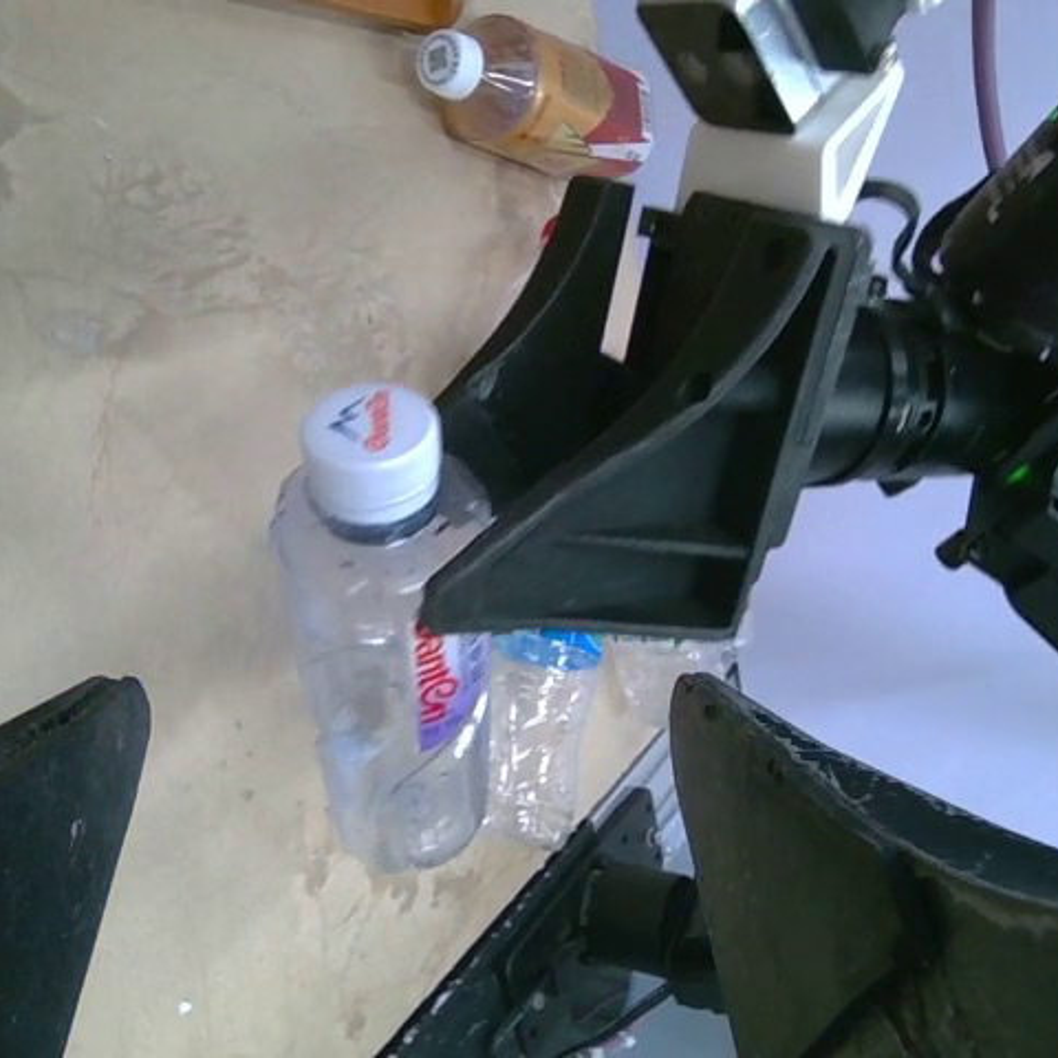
Q1. Suppose the bottle located at (538,100) gets carried past the white cap located at (371,428) to its far side. Would it go left or right across the image?
A. right B. left
A1. B

Q2. Between the white cap located at (371,428) and the bottle located at (538,100), which would max() with key set to pixel x return, the white cap located at (371,428) or the bottle located at (538,100)?
A. the bottle B. the white cap
A2. A

Q3. A gripper starting at the camera moves straight at a fixed speed. Which of the white cap located at (371,428) or the bottle located at (538,100) takes more time to reach?
A. the white cap B. the bottle
A3. B

